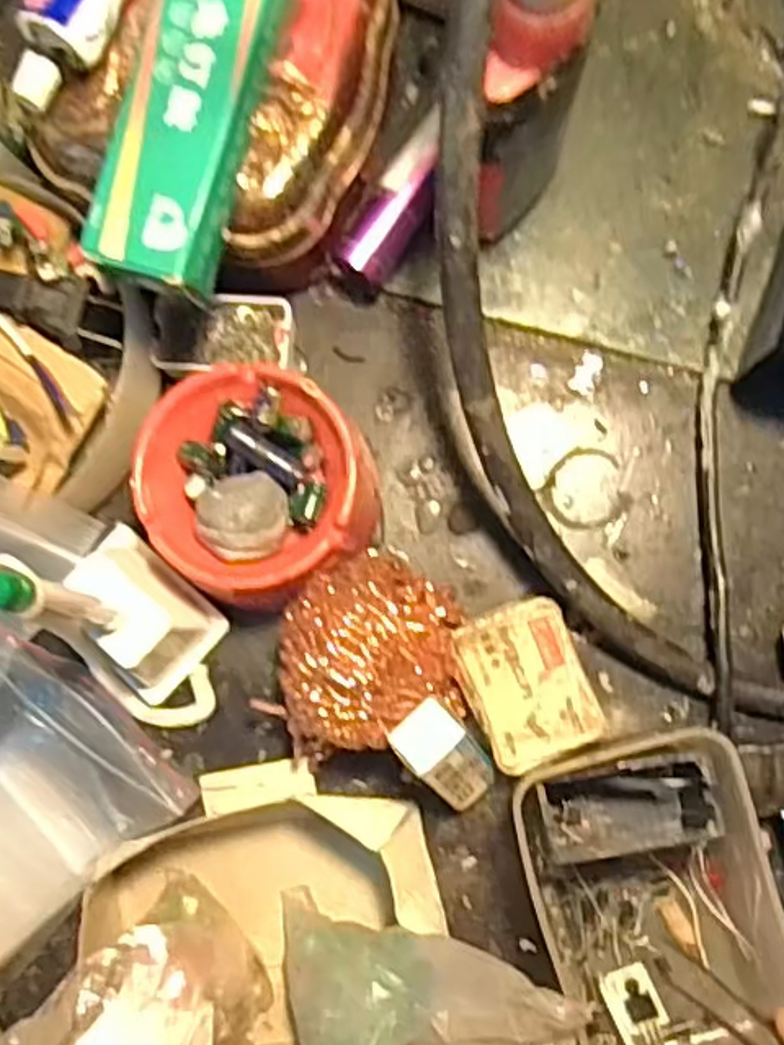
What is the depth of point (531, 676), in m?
0.321
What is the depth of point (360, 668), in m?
0.296
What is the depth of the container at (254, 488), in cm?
33.3
